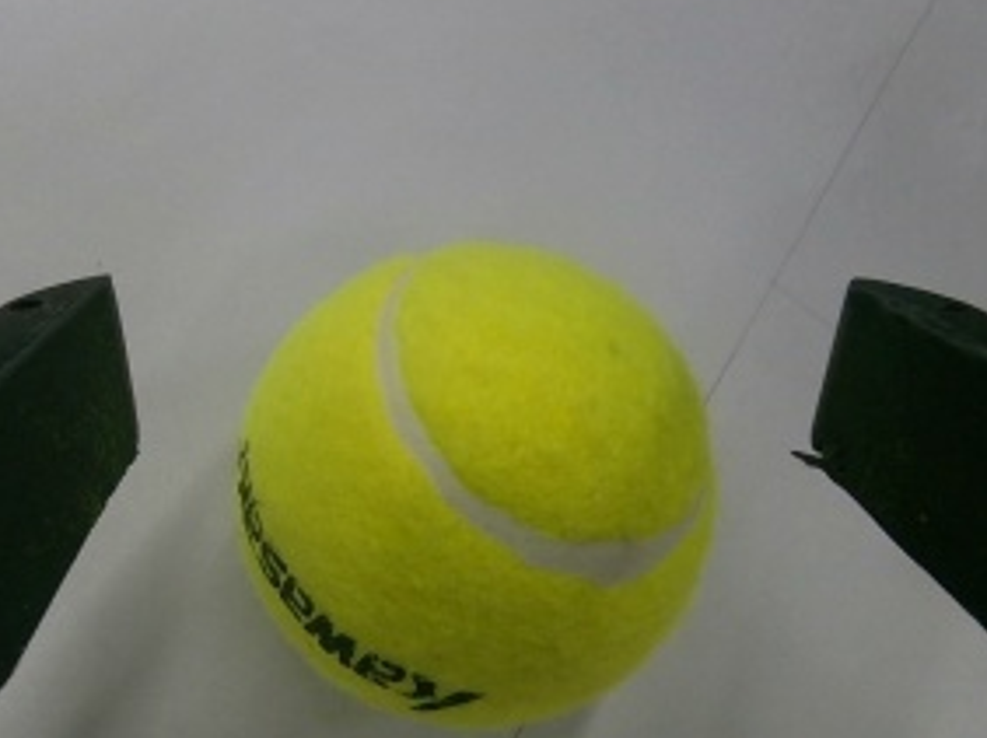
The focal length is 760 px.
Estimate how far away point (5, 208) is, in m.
0.14
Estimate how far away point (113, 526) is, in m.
0.13
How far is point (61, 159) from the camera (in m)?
0.15
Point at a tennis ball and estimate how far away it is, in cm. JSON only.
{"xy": [474, 491], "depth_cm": 7.9}
